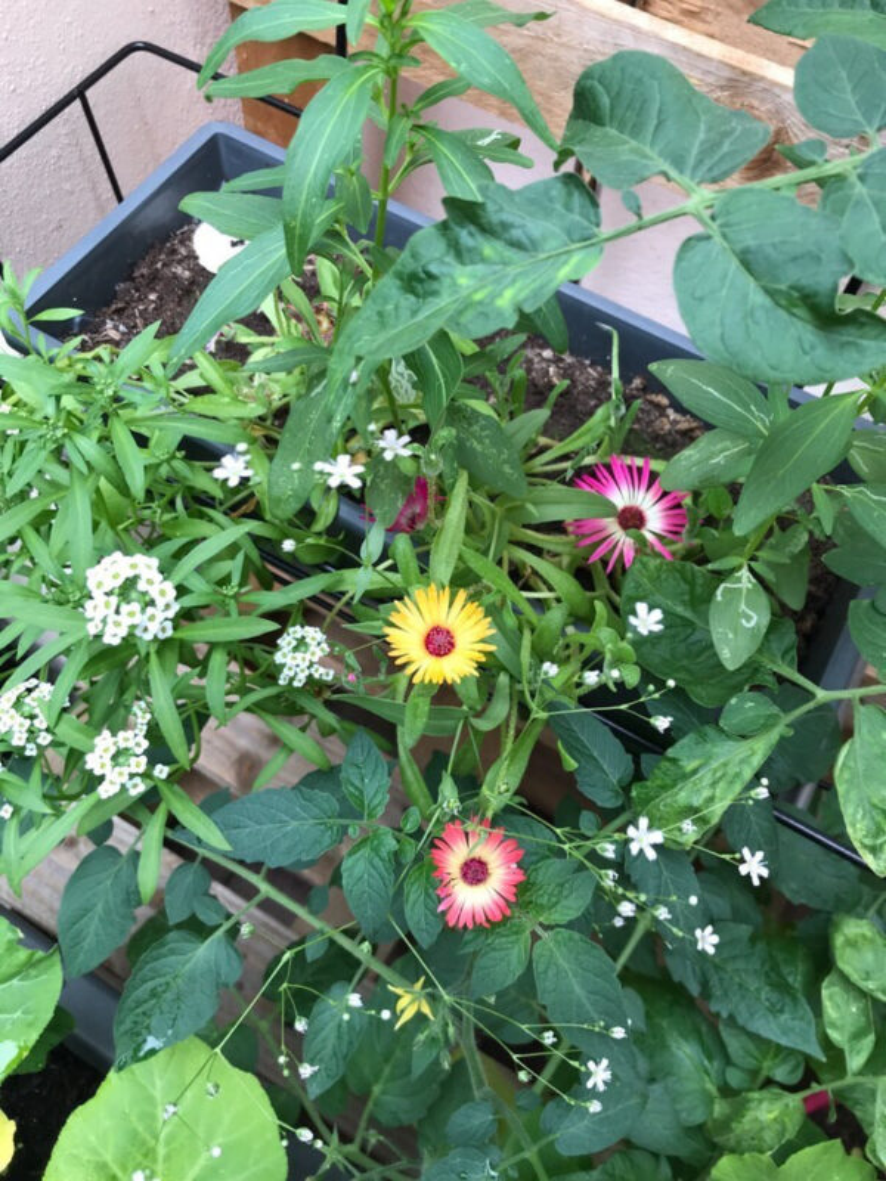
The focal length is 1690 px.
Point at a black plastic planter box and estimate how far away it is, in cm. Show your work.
Pixel: (254, 152)
Endpoints: (124, 200), (851, 589)
Apparent span = sqrt((851 - 124)**2 + (589 - 200)**2) = 825 px
Real span ~ 39.0 cm
Depth = focal length * real span / apparent span = 1690 * 39.0 / 825 = 79.9 cm
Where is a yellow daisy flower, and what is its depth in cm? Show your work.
Pixel: (439, 635)
Endpoints: (387, 623), (493, 650)
Apparent span = sqrt((493 - 387)**2 + (650 - 623)**2) = 109 px
Real span ~ 3.8 cm
Depth = focal length * real span / apparent span = 1690 * 3.8 / 109 = 58.9 cm
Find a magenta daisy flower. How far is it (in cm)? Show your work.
Pixel: (629, 511)
Endpoints: (567, 523), (685, 498)
Apparent span = sqrt((685 - 567)**2 + (523 - 498)**2) = 121 px
Real span ~ 5.0 cm
Depth = focal length * real span / apparent span = 1690 * 5.0 / 121 = 69.8 cm
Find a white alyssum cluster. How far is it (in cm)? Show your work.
Pixel: (123, 756)
Endpoints: (105, 799), (143, 703)
Apparent span = sqrt((143 - 105)**2 + (799 - 703)**2) = 103 px
Real span ~ 3.7 cm
Depth = focal length * real span / apparent span = 1690 * 3.7 / 103 = 60.7 cm
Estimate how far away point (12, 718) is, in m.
0.601
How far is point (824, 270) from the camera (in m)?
0.432
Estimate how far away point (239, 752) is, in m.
0.804
